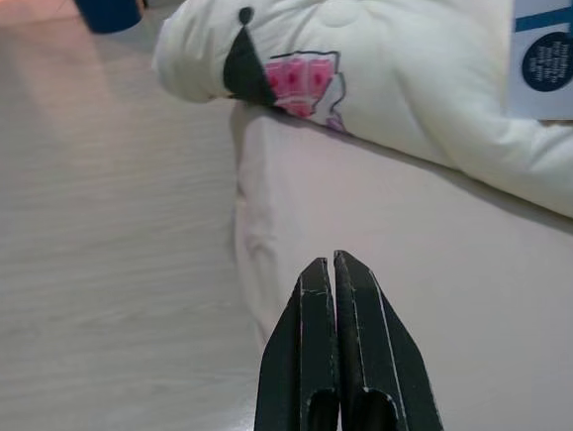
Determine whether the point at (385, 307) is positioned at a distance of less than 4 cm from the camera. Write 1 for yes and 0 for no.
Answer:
0
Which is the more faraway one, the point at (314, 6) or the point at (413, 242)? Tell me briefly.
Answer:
Probably the point at (314, 6).
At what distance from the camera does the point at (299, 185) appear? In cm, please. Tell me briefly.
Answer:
The depth is 32.9 cm.
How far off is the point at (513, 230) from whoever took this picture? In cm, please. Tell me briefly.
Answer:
Close to 27.7 cm.
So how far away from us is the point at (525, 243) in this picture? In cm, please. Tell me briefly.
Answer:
About 26.9 cm from the camera.
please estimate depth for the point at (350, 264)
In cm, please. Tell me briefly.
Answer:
I'd estimate 9.6 cm.
